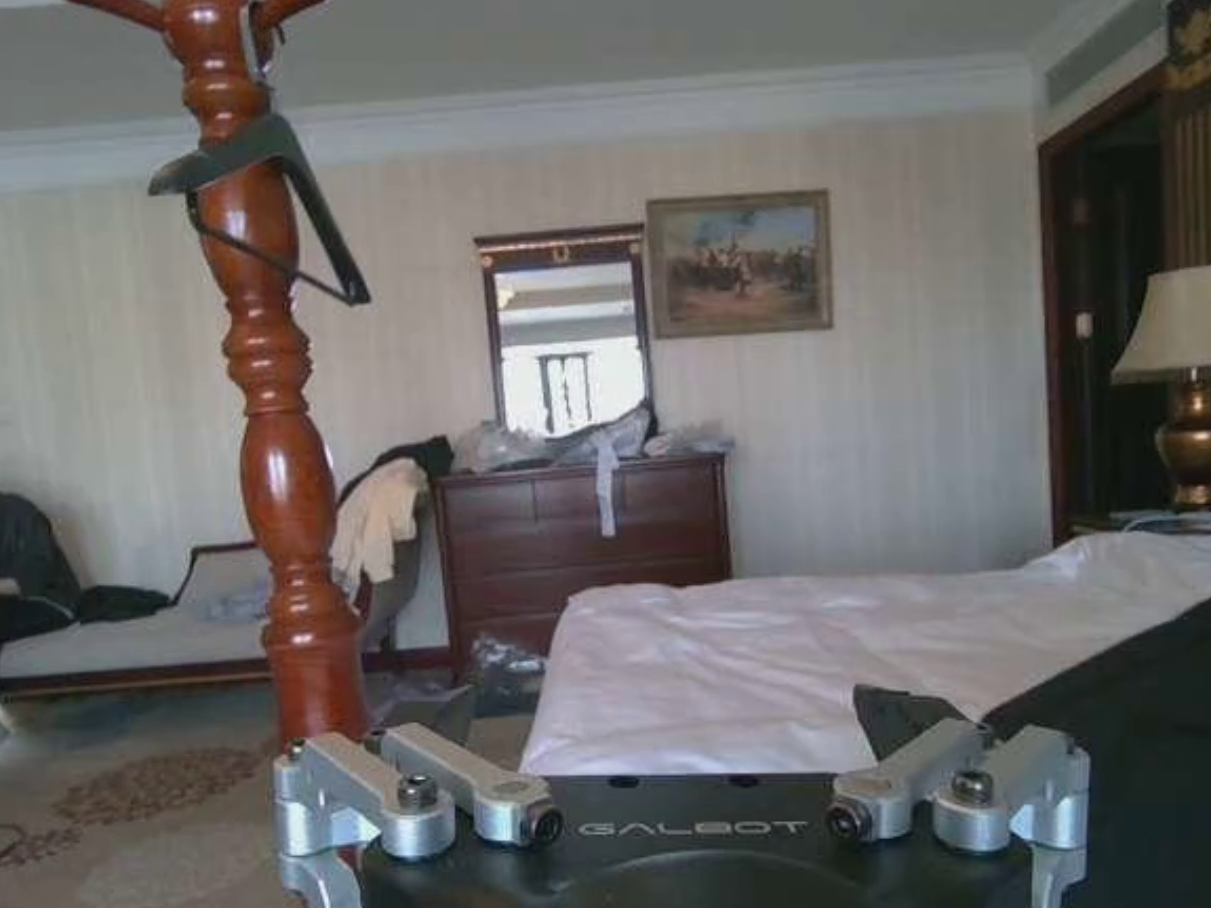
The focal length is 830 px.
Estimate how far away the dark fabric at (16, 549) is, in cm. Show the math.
True size ≈ 30.2 cm
Edges: (8, 578), (31, 503)
Apparent size = sqrt((31 - 8)^2 + (578 - 503)^2) = 78 px
Depth = focal length * true size / apparent size = 830 * 30.2 / 78 = 321.4 cm
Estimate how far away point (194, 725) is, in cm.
321.7
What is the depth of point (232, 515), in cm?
381.4
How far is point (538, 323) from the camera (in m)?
3.71
